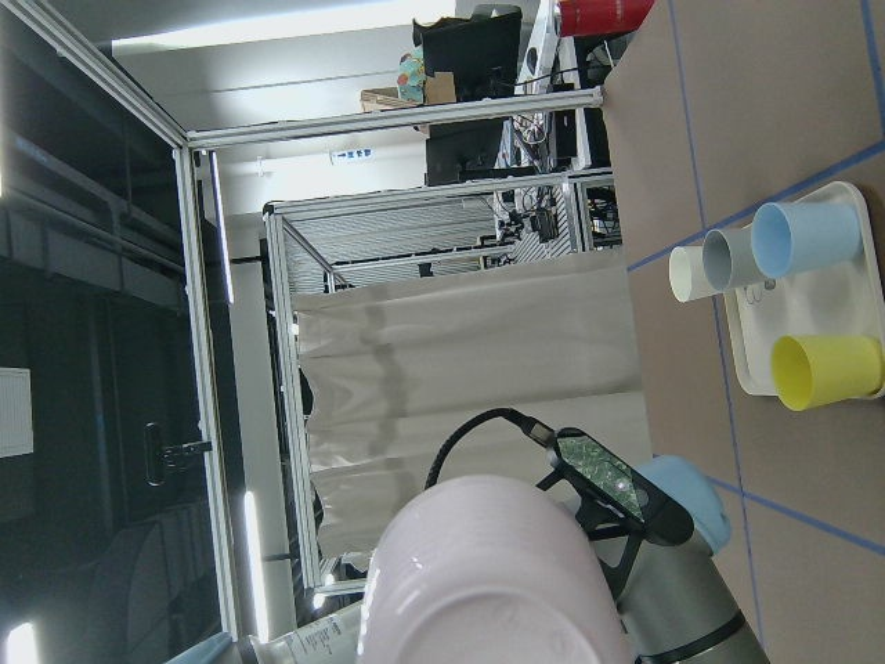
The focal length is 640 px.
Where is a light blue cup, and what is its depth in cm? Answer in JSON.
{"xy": [797, 235], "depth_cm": 60.5}
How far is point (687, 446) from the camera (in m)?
1.148
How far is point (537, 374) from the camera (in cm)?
195.6
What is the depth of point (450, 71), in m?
2.160
